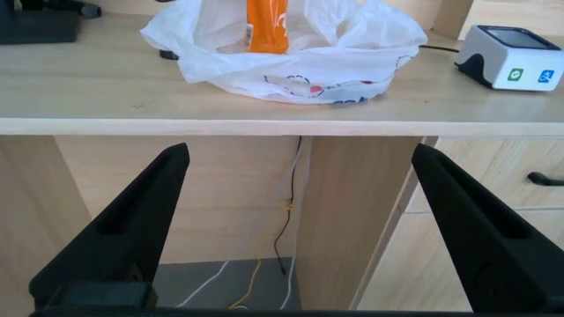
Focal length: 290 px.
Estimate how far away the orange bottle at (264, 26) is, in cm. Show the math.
Actual size ~ 5.2 cm
Endpoints: (248, 26), (285, 26)
Size in the image = 285 - 248 = 37 px
Depth = focal length * actual size / size in the image = 290 * 5.2 / 37 = 40.8 cm
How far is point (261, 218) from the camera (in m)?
1.07
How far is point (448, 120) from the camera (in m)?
0.33
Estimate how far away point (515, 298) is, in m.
0.07
